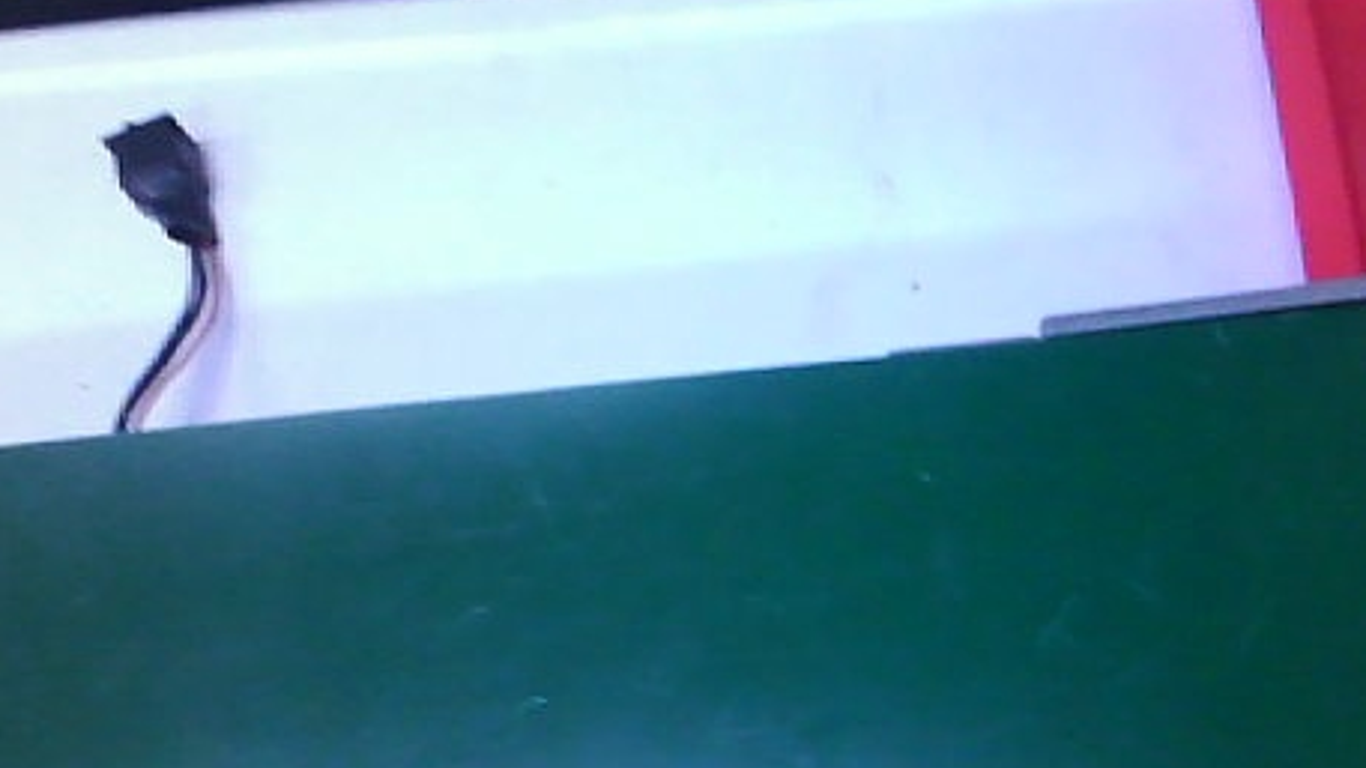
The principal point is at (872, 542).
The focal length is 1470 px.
Q: Estimate where the small black connector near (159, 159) is relative to the camera in 3D, returning x, y, z in inches with axes x forward, y left, z up.
A: (16.4, 7.9, 4.2)
